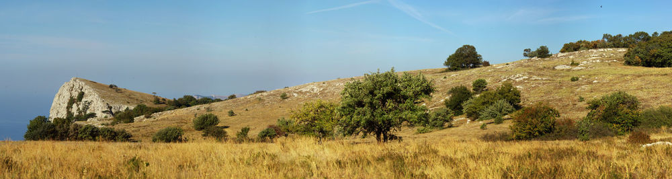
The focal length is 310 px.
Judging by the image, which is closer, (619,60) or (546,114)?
(546,114)

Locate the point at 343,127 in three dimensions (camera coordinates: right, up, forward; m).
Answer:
(0.46, -2.46, 19.83)

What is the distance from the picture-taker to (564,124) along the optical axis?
24406 millimetres

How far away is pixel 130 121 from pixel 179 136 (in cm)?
3407

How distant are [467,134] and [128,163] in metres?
27.3

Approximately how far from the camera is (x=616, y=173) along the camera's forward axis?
221 inches

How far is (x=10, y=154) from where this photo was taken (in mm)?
8508

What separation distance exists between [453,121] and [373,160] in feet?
116

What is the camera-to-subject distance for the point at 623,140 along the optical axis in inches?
625

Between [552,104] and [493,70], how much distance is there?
124ft

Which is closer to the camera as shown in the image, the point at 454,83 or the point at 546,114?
the point at 546,114

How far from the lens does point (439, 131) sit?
3375cm

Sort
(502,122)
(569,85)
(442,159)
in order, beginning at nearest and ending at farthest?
(442,159) < (502,122) < (569,85)

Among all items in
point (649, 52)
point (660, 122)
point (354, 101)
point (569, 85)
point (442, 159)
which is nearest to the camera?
point (442, 159)

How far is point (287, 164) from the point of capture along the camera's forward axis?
726 cm

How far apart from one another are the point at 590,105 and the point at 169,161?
3597 centimetres

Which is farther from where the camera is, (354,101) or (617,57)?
(617,57)

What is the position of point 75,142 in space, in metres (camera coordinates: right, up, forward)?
(-11.73, -2.41, 13.81)

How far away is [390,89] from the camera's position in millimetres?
18172

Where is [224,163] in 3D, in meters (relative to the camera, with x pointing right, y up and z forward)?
(-2.62, -1.75, 7.21)

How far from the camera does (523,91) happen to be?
47438 mm

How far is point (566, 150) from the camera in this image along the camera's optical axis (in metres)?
9.57

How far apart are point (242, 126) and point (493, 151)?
44911 millimetres
